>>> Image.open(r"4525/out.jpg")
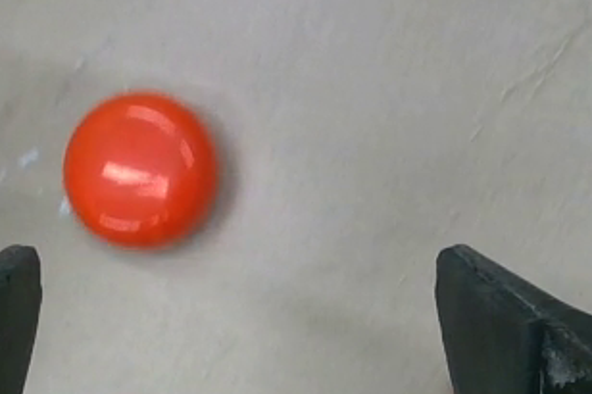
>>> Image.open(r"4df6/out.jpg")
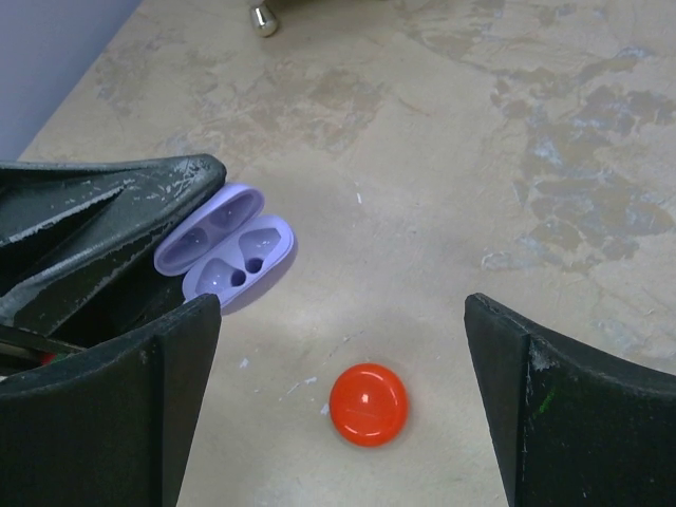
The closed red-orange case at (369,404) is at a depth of 249 millimeters.
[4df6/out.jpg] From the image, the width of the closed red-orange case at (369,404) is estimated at 48 millimeters.
